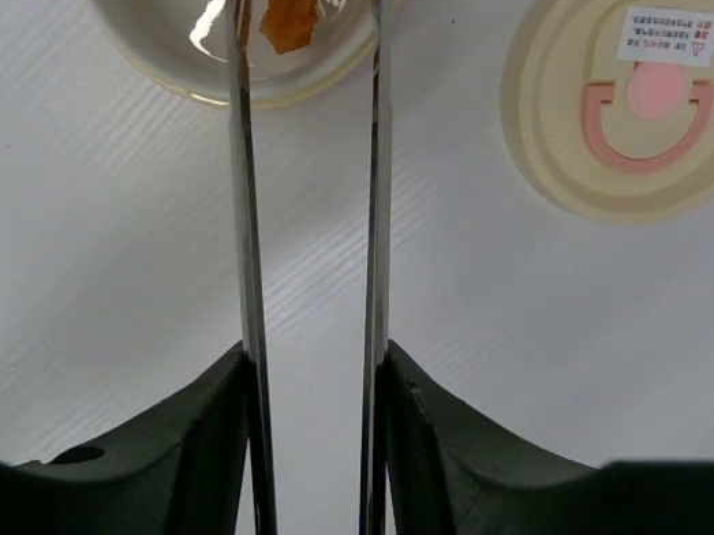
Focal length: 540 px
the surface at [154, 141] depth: 23.5 centimeters
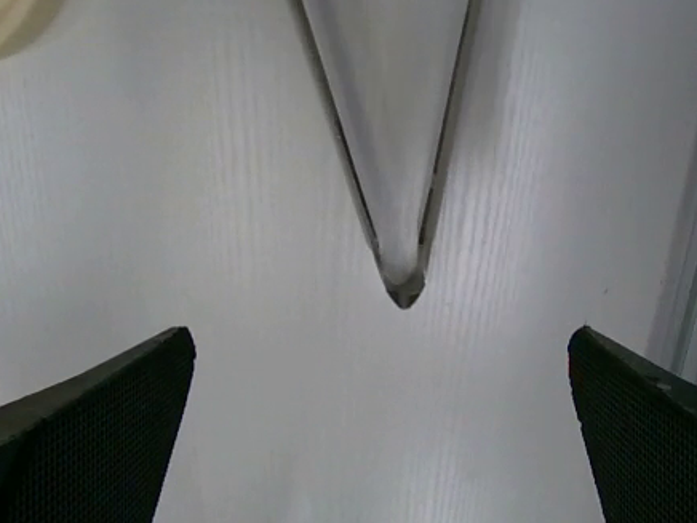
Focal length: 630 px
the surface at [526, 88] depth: 25.9 centimeters
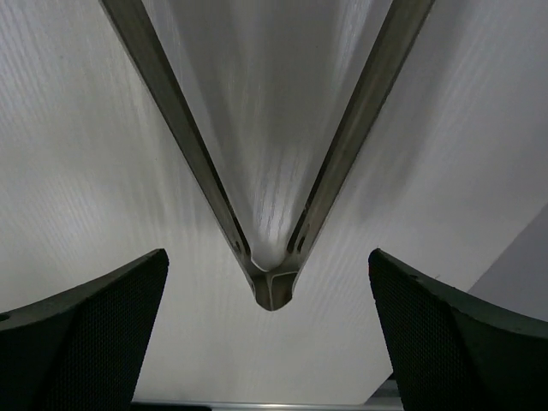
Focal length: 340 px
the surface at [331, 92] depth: 11.4 centimeters
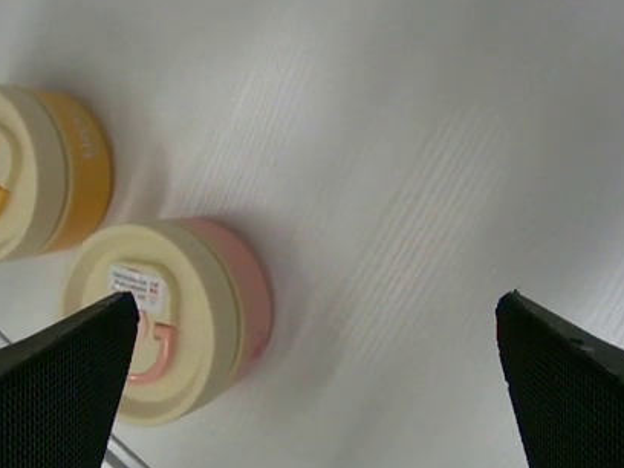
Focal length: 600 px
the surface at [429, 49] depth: 31.8 centimeters
